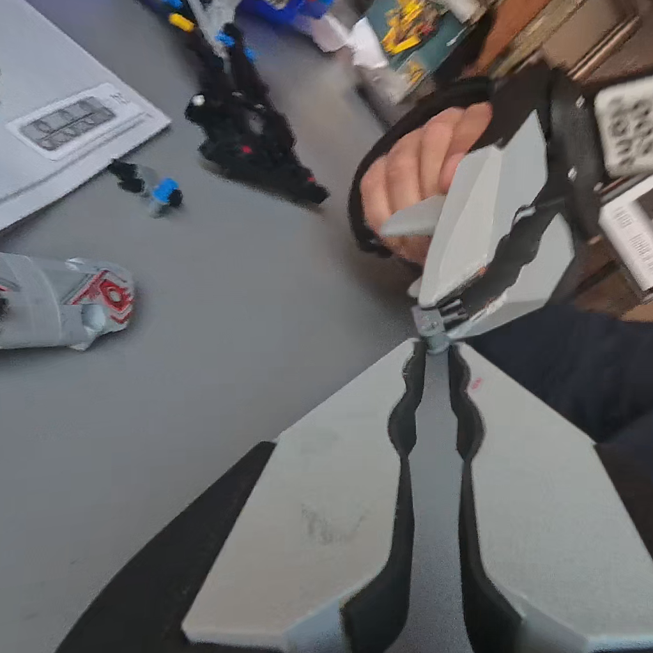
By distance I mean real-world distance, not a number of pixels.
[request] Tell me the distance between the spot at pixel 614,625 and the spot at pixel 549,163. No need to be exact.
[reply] 20 cm
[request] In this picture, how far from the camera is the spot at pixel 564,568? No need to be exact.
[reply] 6 cm
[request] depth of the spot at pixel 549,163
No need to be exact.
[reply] 22 cm
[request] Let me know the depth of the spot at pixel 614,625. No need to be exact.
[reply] 5 cm
